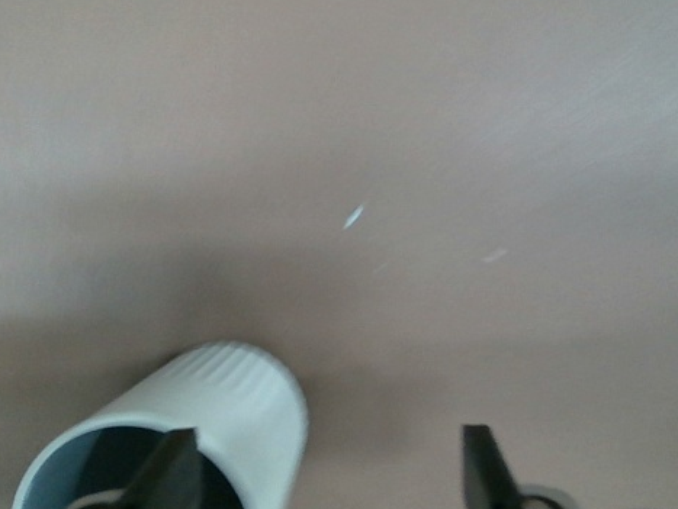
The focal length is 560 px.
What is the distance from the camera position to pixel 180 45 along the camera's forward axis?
258mm

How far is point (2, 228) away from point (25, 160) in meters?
0.04

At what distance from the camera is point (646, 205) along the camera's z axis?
248 mm

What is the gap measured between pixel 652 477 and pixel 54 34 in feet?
1.15

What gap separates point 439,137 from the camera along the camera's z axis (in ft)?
0.83

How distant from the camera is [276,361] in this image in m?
0.27

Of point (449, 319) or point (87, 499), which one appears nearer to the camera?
point (87, 499)

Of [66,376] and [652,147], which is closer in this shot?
[652,147]

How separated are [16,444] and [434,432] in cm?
20.6

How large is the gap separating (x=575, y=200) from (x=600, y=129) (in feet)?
0.11

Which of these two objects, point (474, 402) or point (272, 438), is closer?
point (272, 438)

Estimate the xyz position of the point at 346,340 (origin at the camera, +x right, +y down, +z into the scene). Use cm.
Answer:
(0.4, 4.1, 26.9)

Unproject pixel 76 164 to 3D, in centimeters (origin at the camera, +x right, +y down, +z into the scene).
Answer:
(-12.2, -4.2, 26.6)

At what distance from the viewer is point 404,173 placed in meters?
0.26

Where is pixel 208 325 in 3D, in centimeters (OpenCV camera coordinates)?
(-6.2, 3.4, 27.2)

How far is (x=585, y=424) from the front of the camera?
262 millimetres

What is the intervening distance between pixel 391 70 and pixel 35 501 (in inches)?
8.43

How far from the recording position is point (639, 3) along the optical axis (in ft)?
0.78

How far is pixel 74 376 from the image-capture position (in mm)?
279

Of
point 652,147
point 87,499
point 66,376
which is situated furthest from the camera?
point 66,376

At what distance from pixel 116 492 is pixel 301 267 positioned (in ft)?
0.42

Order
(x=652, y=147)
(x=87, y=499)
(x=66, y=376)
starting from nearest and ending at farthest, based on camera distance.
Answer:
(x=87, y=499)
(x=652, y=147)
(x=66, y=376)

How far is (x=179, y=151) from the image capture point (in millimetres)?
264
